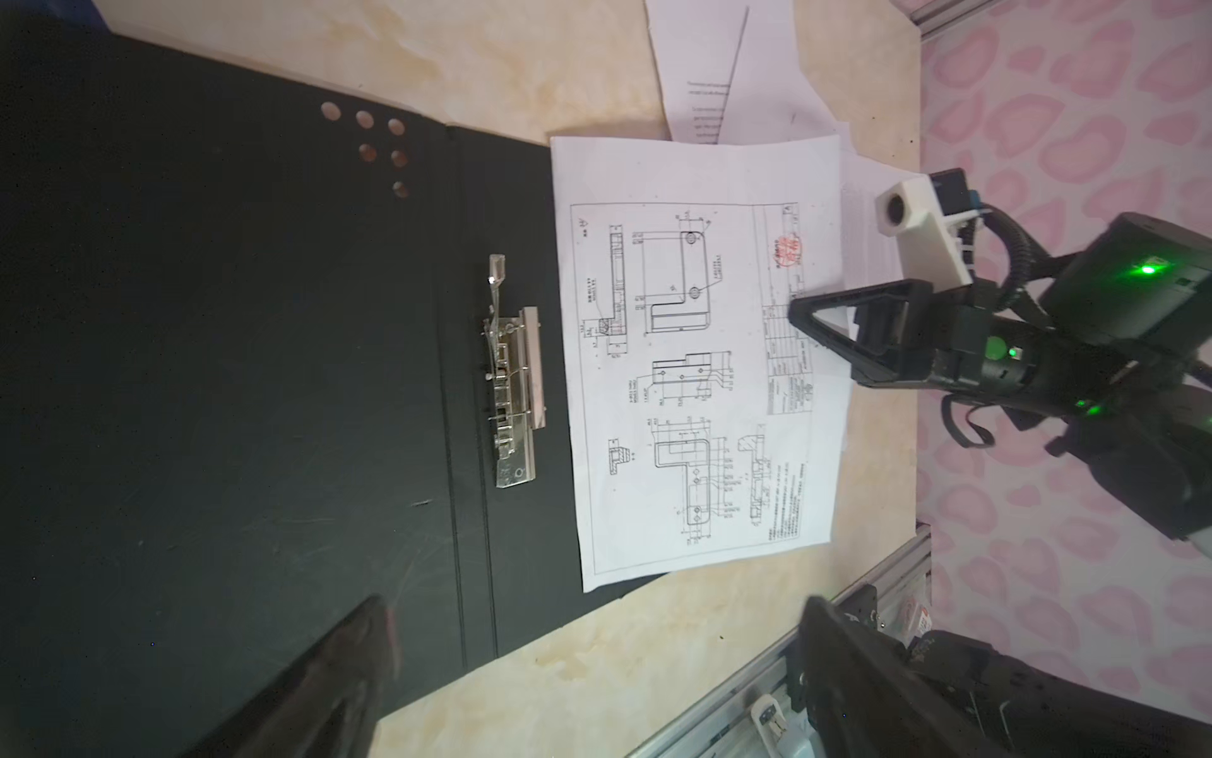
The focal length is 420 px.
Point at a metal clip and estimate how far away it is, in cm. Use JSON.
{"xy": [515, 361], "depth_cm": 25.8}
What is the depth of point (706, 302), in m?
0.312
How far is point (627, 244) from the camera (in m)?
0.301
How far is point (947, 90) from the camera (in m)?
0.635
